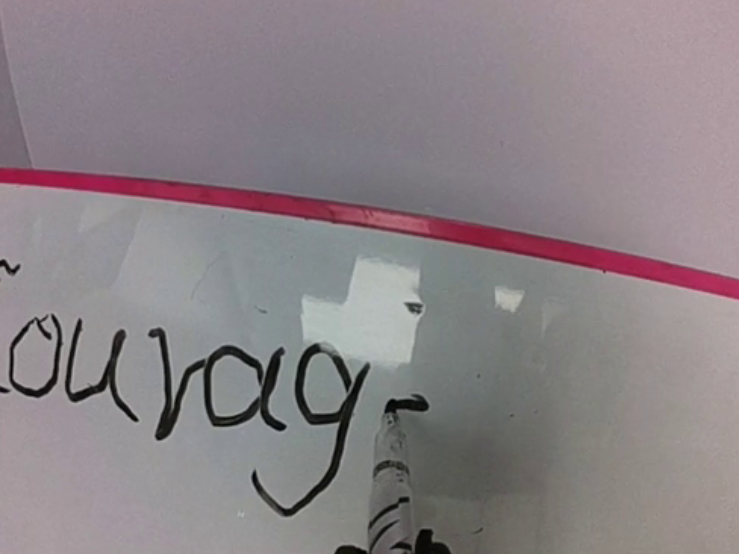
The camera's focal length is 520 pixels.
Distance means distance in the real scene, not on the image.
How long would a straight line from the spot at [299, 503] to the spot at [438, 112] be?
around 0.386m

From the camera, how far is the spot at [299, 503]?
around 0.141m

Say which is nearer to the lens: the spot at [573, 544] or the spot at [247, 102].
the spot at [573, 544]

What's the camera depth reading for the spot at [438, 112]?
around 0.452m

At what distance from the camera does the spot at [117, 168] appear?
around 0.637m

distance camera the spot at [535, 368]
around 0.130m

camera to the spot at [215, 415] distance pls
around 0.145m

